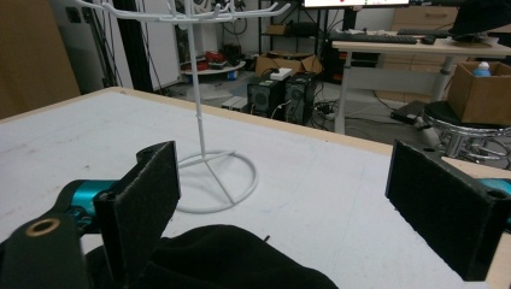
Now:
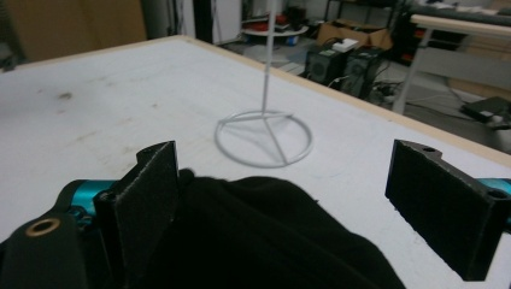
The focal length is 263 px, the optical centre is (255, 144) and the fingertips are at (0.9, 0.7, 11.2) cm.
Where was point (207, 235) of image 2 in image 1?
out of view
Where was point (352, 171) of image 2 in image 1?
[299, 198]
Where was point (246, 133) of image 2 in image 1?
[189, 179]
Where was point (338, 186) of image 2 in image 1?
[287, 216]
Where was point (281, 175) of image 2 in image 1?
[229, 217]
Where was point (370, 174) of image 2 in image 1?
[316, 197]
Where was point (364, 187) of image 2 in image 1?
[312, 212]
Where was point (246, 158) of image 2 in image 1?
[191, 206]
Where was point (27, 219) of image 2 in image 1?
out of view
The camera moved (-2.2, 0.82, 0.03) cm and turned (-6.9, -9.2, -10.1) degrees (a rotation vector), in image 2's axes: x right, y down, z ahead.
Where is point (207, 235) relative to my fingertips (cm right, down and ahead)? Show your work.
In image 1: out of view, so can't triangulate
Depth by eye ≈ 13.8 cm
Right of the camera = (x − centre x) × depth ÷ focal length = (207 − 255) × 13.8 ÷ 263 = -2.5 cm
Down from the camera = (y − centre y) × depth ÷ focal length = (235 − 144) × 13.8 ÷ 263 = 4.8 cm
Offset = (right, down, depth) − fingertips = (-2.5, 4.8, 13.8) − (0.9, 0.7, 11.2) = (-3.4, 4.1, 2.6) cm
Between the fingers? no
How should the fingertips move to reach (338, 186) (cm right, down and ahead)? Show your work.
In image 1: (287, 216)
Lens distortion: small
With the camera's turn undone = (287, 216) rotated by (6.9, 9.2, 10.1) degrees = (319, 193)
Disparity in x = 319 − 338 = -19 px
Pixels from centre = 319 − 255 = 64 px
Depth = (focal length × move right − pixels from centre × move ahead) ÷ disparity = (263 × (-2.2) − 64 × 0.03) ÷ (-19) = (-578.6 − 1.92) ÷ (-19) = -580.52 ÷ (-19) = 30.6 cm
Right of the camera = (x − centre x) × depth ÷ focal length = (338 − 255) × 30.6 ÷ 263 = 9.7 cm
Down from the camera = (y − centre y) × depth ÷ focal length = (186 − 144) × 30.6 ÷ 263 = 4.9 cm
Offset = (right, down, depth) − fingertips = (9.7, 4.9, 30.6) − (0.9, 0.7, 11.2) = (8.8, 4.2, 19.4) cm
Between the fingers? no
